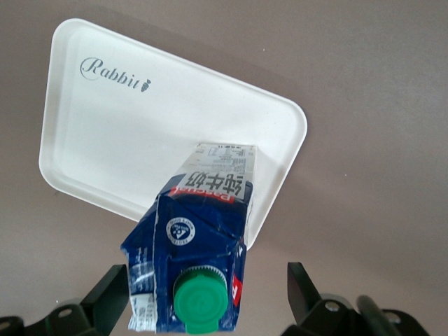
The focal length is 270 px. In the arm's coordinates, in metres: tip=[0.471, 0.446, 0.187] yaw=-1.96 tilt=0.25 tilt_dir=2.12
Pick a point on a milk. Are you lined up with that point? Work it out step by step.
Milk: pixel (203, 232)
Going straight down, the gripper lands at: (207, 267)
Error right in the picture ~ -0.003 m
Error up in the picture ~ 0.023 m
Picture right, in the arm's axes = (cos(yaw), sin(yaw)) = (cos(-1.96), sin(-1.96)) = (-0.379, -0.925)
Picture up, in the arm's axes = (-sin(yaw), cos(yaw)) = (0.925, -0.379)
Move = error right * picture right + error up * picture up = -0.003 * (-0.379, -0.925) + 0.023 * (0.925, -0.379) = (0.022, -0.006) m
Target = tip + move = (0.471, 0.446) + (0.022, -0.006) = (0.493, 0.440) m
Distance to move = sqrt(0.022**2 + (-0.006)**2) = 0.023 m
Lined up (within 0.02 m)? 0.023 >= 0.02, so no
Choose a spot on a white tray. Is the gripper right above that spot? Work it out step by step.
White tray: pixel (120, 133)
Going straight down, the gripper lands at: (207, 267)
Error right in the picture ~ -0.147 m
Error up in the picture ~ 0.046 m
Picture right, in the arm's axes = (cos(yaw), sin(yaw)) = (cos(-1.96), sin(-1.96)) = (-0.379, -0.925)
Picture up, in the arm's axes = (-sin(yaw), cos(yaw)) = (0.925, -0.379)
Move = error right * picture right + error up * picture up = -0.147 * (-0.379, -0.925) + 0.046 * (0.925, -0.379) = (0.098, 0.119) m
Target = tip + move = (0.471, 0.446) + (0.098, 0.119) = (0.569, 0.565) m
Distance to move = sqrt(0.098**2 + 0.119**2) = 0.154 m
Lined up (within 0.02 m)? 0.154 >= 0.02, so no
